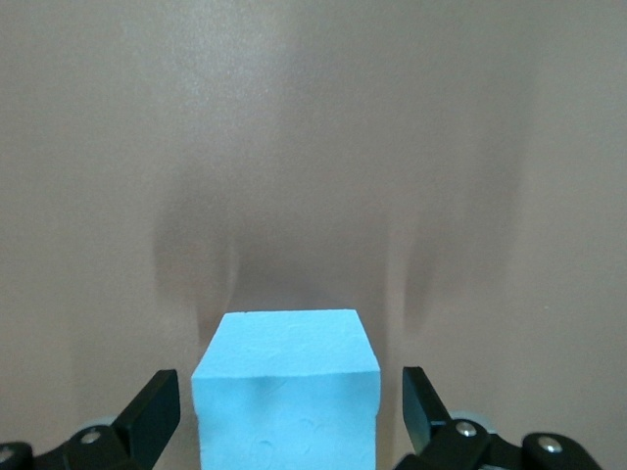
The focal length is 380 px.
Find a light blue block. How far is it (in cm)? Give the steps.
Position in the image: (286, 382)
Edge pixels: (192, 390), (379, 390)
Span in the image = 379 - 192 = 187 px
Real span ~ 5.6 cm
Depth = focal length * real span / span in the image = 380 * 5.6 / 187 = 11.4 cm
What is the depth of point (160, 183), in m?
0.164
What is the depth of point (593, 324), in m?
0.184
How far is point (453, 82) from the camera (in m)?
0.164
